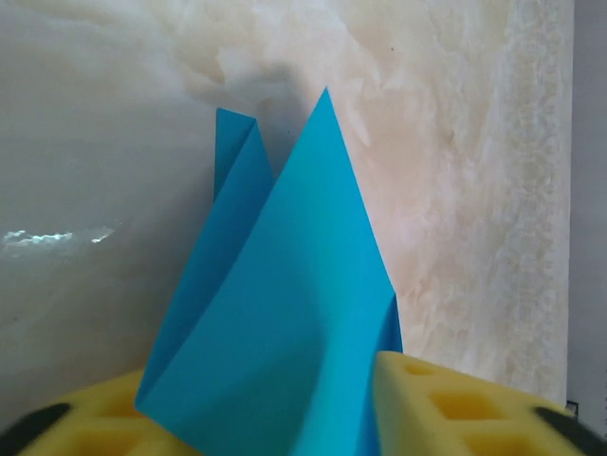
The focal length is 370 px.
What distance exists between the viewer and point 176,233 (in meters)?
0.093

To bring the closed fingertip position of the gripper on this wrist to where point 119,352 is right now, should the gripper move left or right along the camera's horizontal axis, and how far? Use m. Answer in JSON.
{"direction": "left", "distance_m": 0.041}

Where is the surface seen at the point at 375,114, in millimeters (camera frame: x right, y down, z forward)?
(32, -48, 153)

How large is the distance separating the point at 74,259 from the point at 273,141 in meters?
0.064

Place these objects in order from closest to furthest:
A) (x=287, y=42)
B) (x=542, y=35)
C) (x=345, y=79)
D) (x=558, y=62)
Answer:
1. (x=287, y=42)
2. (x=345, y=79)
3. (x=542, y=35)
4. (x=558, y=62)

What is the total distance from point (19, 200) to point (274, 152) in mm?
67

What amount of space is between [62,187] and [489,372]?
0.295 meters

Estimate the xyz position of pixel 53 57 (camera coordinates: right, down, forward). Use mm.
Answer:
(-48, -34, 73)

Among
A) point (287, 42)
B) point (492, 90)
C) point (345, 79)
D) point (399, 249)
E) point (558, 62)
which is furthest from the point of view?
point (558, 62)

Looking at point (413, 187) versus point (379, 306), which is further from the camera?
point (413, 187)

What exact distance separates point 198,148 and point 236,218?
2.1 centimetres

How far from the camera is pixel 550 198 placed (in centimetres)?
40.0

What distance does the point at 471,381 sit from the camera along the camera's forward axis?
0.072 m

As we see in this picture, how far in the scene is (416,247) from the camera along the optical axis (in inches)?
7.18

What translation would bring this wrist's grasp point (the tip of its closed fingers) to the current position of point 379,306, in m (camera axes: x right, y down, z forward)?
(0.031, -0.006, 0.049)

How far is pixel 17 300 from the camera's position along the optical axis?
2.78 inches

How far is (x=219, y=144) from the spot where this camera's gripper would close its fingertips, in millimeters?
62

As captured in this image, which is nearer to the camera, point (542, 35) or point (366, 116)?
point (366, 116)

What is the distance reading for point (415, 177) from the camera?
0.590ft

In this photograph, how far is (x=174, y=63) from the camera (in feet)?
0.297

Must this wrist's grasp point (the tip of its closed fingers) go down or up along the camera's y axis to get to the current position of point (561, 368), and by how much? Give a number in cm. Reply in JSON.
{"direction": "down", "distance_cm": 14.7}

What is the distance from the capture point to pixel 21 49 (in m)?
0.069

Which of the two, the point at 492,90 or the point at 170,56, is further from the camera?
the point at 492,90

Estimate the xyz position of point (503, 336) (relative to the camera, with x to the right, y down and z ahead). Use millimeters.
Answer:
(162, 83, 291)

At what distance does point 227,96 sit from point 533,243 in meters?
0.354

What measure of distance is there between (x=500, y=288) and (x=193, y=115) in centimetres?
26.9

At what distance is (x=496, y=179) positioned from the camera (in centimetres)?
26.7
